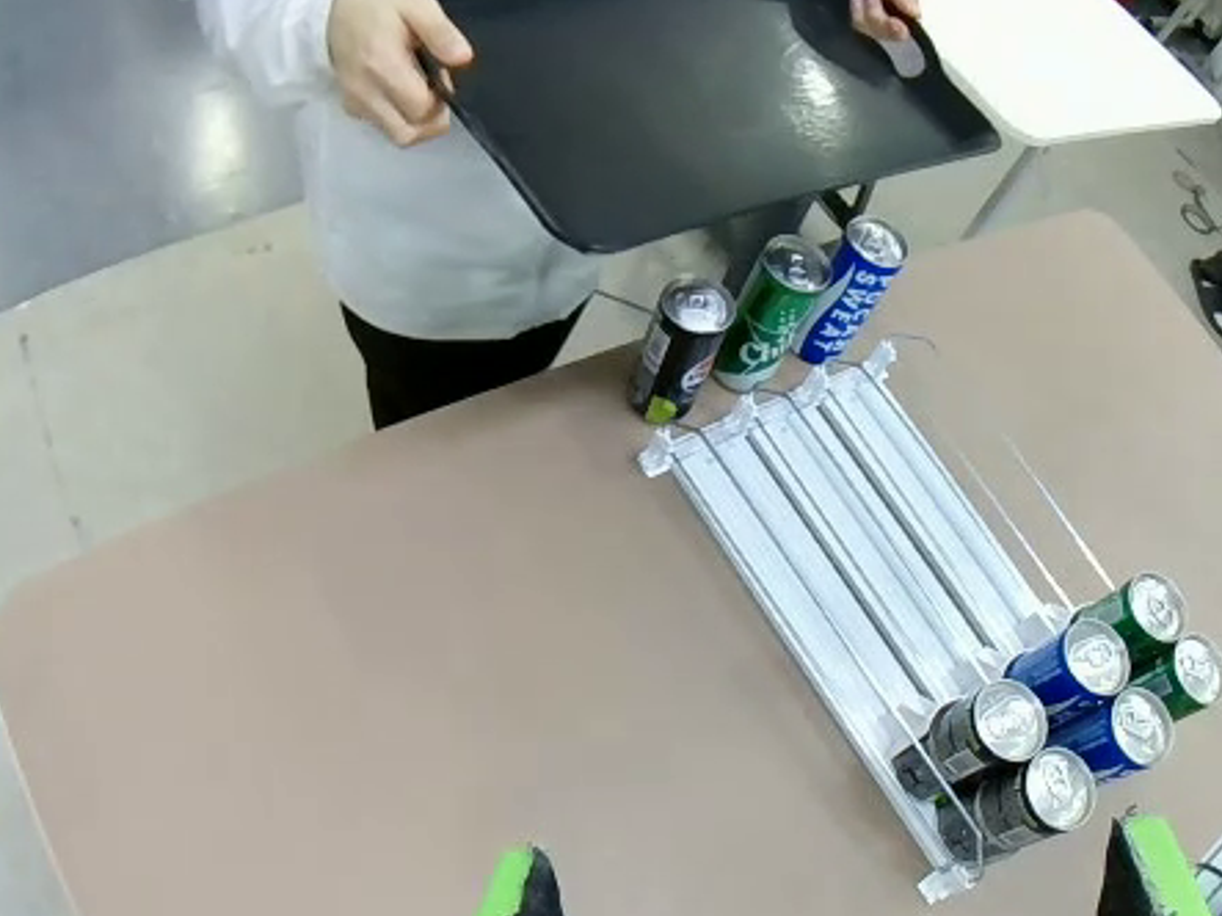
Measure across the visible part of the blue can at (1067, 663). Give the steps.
Physical size: about 4.9 cm
Edge pixels: (1053, 640), (1094, 706)
Size in the image = sqrt((1094 - 1053)^2 + (706 - 640)^2) = 78 px
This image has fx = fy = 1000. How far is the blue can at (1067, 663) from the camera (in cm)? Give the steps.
Depth = focal length * physical size / size in the image = 1000 * 4.9 / 78 = 62.8 cm
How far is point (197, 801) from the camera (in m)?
0.52
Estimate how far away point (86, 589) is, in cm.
54.4
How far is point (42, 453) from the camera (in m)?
1.37
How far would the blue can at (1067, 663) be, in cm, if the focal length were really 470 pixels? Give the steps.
Depth = focal length * physical size / size in the image = 470 * 4.9 / 78 = 29.5 cm
